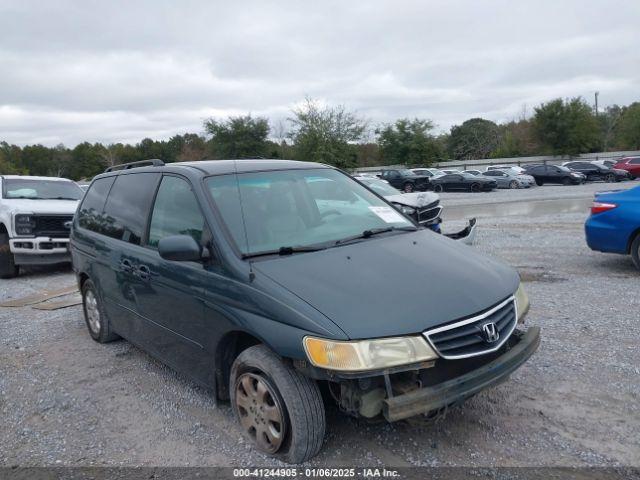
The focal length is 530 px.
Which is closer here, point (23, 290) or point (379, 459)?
point (379, 459)

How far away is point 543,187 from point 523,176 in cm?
154

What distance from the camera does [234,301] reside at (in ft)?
10.3

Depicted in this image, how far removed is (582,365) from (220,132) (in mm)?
55511

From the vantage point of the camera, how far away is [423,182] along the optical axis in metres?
36.9

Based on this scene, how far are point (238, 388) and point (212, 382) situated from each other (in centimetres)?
31

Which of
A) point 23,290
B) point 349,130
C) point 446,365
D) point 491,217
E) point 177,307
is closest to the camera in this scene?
point 446,365

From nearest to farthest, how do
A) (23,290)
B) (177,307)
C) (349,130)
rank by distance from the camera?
(177,307) → (23,290) → (349,130)

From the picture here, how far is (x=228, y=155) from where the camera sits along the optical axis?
55.8m

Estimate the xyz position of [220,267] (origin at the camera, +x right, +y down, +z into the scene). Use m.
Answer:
(-0.62, 0.17, 3.29)

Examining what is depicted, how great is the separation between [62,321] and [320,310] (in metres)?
4.72

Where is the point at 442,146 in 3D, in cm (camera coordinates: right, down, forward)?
(1424, -1087, 6156)

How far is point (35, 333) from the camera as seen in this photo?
5.87m

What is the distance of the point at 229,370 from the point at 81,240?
9.02ft

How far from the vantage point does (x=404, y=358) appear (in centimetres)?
267

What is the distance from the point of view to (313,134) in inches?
2157

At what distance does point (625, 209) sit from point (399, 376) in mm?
5914

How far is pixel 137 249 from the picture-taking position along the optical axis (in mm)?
4168

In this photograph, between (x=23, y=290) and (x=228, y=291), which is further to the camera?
(x=23, y=290)

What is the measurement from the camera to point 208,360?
3475 mm

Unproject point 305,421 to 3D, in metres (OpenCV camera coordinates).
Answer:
(-0.08, 0.99, 2.88)

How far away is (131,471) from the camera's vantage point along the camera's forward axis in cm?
311

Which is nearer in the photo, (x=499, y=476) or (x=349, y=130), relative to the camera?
(x=499, y=476)
